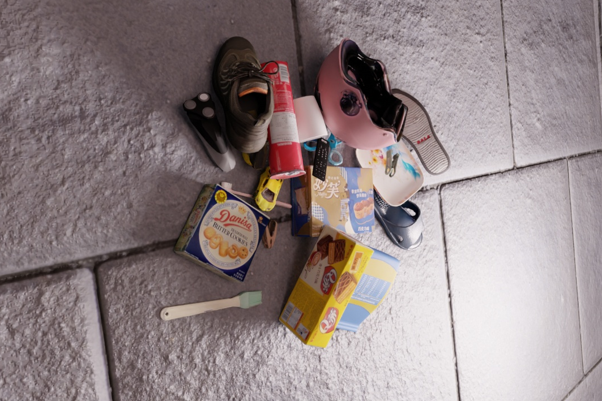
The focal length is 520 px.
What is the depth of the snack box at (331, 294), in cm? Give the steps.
Edges: (350, 236), (299, 339)
True span across the line of sight ~ 23.8 cm
Apparent span = sqrt((350 - 299)**2 + (339 - 236)**2) = 115 px
Depth = focal length * true span / apparent span = 520 * 23.8 / 115 = 107.6 cm
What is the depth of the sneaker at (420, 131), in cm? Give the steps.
Edges: (397, 88), (439, 174)
True span across the line of sight ~ 25.9 cm
Apparent span = sqrt((439 - 397)**2 + (174 - 88)**2) = 96 px
Depth = focal length * true span / apparent span = 520 * 25.9 / 96 = 140.3 cm
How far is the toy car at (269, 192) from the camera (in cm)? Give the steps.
Edges: (269, 168), (256, 205)
True span across the line of sight ~ 8.0 cm
Apparent span = sqrt((269 - 256)**2 + (205 - 168)**2) = 39 px
Depth = focal length * true span / apparent span = 520 * 8.0 / 39 = 106.7 cm
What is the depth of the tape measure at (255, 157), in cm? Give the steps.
Edges: (242, 158), (269, 145)
True span across the line of sight ~ 5.9 cm
Apparent span = sqrt((269 - 242)**2 + (158 - 145)**2) = 30 px
Depth = focal length * true span / apparent span = 520 * 5.9 / 30 = 102.3 cm
